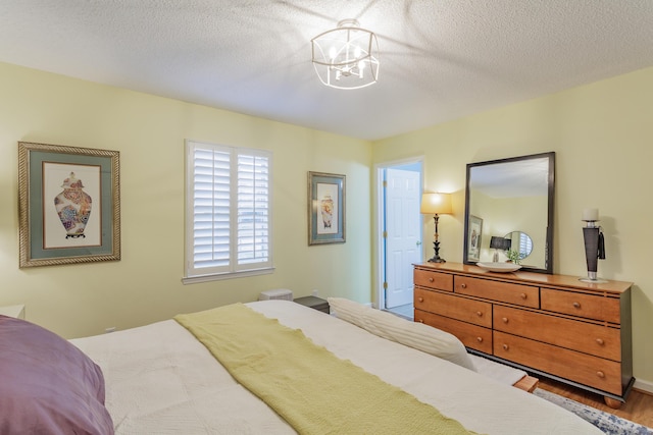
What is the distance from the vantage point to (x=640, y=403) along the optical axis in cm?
238

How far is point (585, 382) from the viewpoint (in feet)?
7.91

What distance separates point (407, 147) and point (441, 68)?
1.88 metres

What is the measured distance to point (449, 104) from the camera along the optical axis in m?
3.31

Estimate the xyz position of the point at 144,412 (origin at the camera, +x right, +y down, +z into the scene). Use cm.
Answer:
(-65, 70, 116)

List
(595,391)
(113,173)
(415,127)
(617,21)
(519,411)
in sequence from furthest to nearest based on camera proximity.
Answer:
(415,127), (113,173), (595,391), (617,21), (519,411)

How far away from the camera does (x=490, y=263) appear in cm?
332

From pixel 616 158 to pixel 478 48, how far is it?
5.25ft

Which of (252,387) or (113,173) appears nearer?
(252,387)

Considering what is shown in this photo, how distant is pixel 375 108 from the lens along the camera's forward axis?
3.41 meters

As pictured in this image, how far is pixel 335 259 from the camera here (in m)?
4.45

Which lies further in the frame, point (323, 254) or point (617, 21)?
point (323, 254)

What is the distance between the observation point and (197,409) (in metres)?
1.17

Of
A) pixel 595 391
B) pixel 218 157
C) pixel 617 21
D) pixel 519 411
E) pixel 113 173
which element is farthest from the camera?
pixel 218 157

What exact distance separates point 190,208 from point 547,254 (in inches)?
138

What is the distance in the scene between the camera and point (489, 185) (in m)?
3.47

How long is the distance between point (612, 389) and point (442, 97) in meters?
2.70

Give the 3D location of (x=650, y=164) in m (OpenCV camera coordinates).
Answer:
(2.54, -0.42, 2.52)

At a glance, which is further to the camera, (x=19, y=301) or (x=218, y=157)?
(x=218, y=157)

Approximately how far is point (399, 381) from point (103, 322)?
269 centimetres

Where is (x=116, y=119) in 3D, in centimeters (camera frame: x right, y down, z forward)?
(-187, -88, 288)

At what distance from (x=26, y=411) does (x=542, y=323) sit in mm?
3131

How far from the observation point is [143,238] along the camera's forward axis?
303cm
